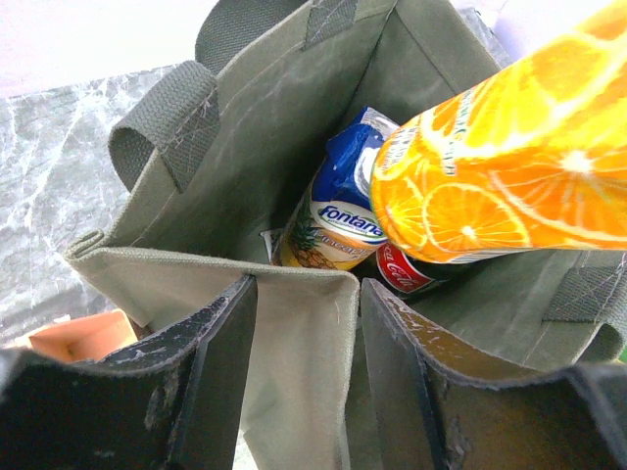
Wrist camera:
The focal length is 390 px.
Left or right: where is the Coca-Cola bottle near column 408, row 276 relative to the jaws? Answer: right
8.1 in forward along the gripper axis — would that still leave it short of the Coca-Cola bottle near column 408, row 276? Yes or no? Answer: no
